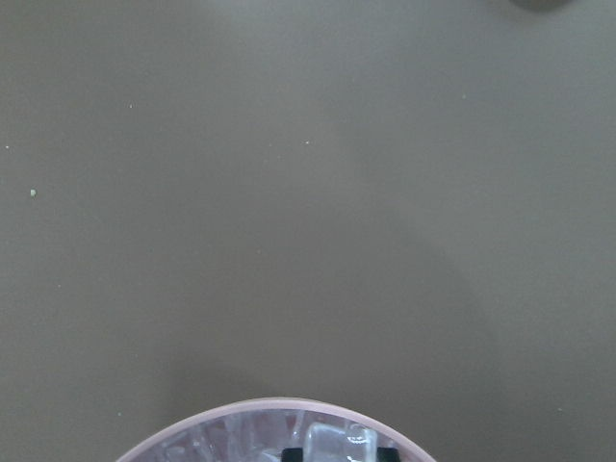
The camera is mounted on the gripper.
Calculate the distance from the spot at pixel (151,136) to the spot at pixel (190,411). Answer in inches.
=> 6.9 inches
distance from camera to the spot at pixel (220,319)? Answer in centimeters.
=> 28.0 centimeters
